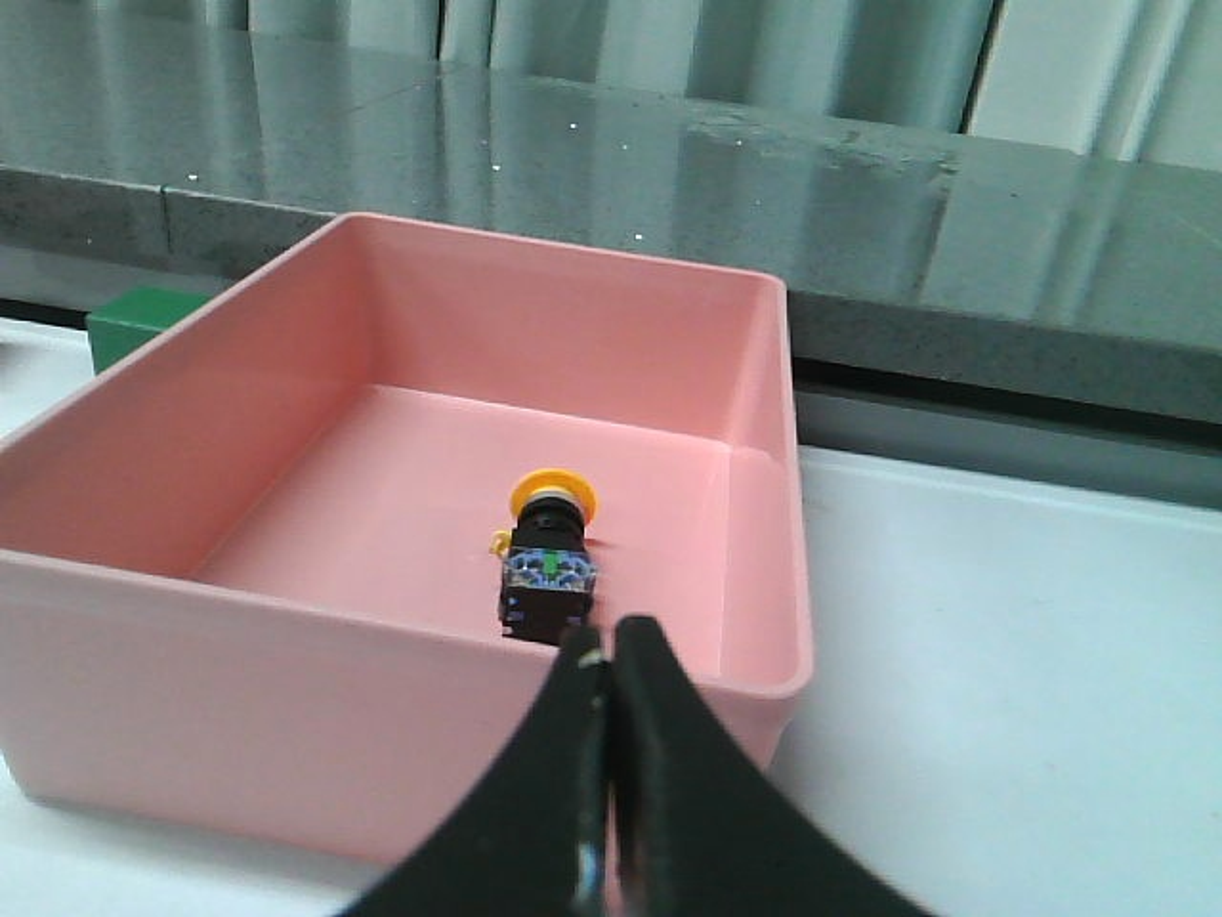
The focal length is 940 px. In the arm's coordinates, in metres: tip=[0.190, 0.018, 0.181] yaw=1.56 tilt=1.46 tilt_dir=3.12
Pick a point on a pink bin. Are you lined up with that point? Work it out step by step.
Pink bin: at (252, 644)
Spot straight below the gripper: below the picture
Offset right in the picture ~ -0.082 m
Offset up in the picture ~ 0.096 m
Picture right, in the arm's axes = (cos(yaw), sin(yaw)) = (cos(1.56), sin(1.56)) = (0.011, 1.000)
Picture up, in the arm's axes = (-sin(yaw), cos(yaw)) = (-1.000, 0.011)
Move = offset right * picture right + offset up * picture up = -0.082 * (0.011, 1.000) + 0.096 * (-1.000, 0.011) = (-0.097, -0.081) m
Target = tip + move = (0.190, 0.018) + (-0.097, -0.081) = (0.093, -0.063) m
Distance to move = sqrt((-0.097)**2 + (-0.081)**2) = 0.126 m
Lined up (within 0.02 m)? 0.126 >= 0.02, so no
